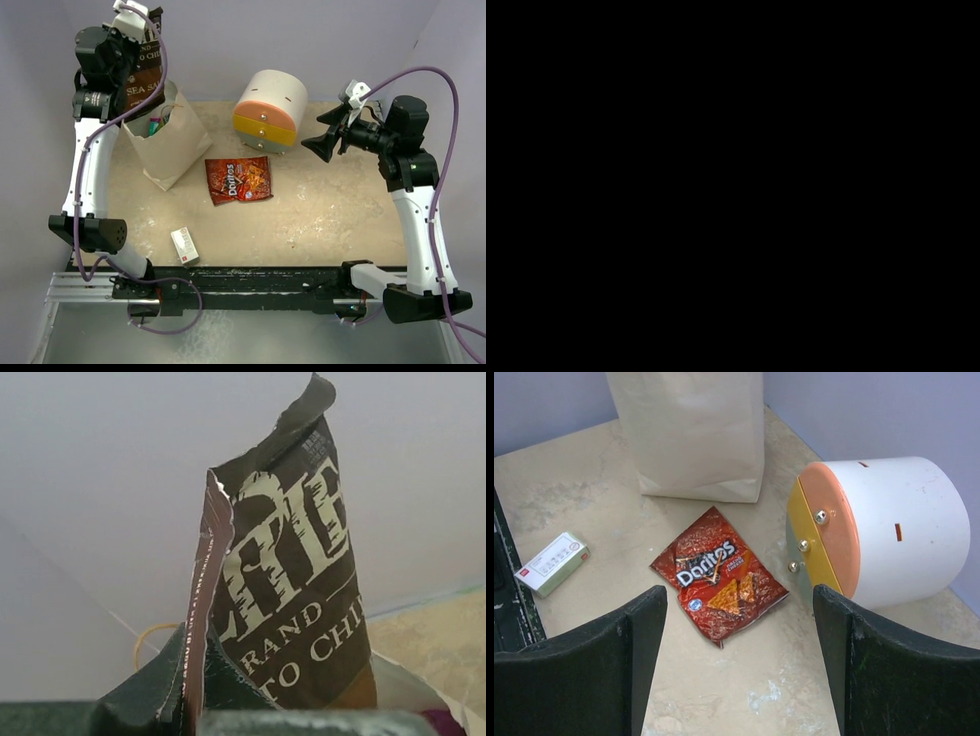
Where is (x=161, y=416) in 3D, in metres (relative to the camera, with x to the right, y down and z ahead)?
(-0.081, -0.137, 0.397)

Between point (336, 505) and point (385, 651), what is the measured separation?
0.52 metres

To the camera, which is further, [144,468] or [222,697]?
[144,468]

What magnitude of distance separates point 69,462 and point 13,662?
222 mm

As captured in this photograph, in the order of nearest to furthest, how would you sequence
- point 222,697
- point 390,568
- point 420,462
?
point 222,697
point 420,462
point 390,568

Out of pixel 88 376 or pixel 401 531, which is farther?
pixel 401 531

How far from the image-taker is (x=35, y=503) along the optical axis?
1.491 feet

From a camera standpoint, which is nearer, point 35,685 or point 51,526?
point 35,685

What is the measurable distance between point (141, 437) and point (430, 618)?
0.49 m

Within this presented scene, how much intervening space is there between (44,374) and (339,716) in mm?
416

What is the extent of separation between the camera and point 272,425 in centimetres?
41.6

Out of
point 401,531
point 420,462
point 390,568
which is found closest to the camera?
point 420,462

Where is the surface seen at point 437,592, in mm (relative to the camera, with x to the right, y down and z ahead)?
(298, 60, 631)

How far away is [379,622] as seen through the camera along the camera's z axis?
0.65m

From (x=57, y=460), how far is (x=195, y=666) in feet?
1.30

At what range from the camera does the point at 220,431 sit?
1.361ft

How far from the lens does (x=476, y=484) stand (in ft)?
1.61

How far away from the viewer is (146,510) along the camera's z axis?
1.572 feet

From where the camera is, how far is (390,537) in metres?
0.55

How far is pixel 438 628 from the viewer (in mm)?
602

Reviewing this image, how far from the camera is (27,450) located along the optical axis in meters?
0.41

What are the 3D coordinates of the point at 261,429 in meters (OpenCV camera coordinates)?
(0.018, -0.129, 0.417)

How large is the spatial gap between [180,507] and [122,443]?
104 millimetres
